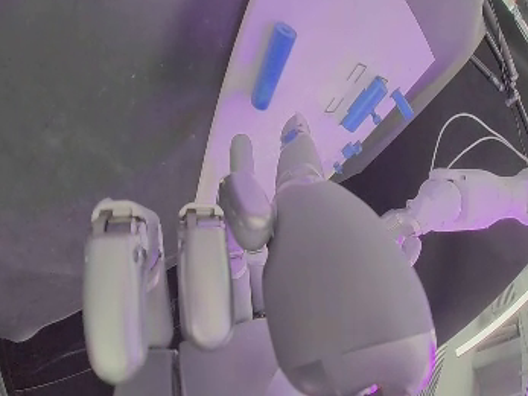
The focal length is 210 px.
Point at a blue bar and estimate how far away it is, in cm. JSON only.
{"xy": [283, 38], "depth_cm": 10.2}
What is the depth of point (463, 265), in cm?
75.9
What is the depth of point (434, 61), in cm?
30.4
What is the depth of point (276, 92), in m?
0.155
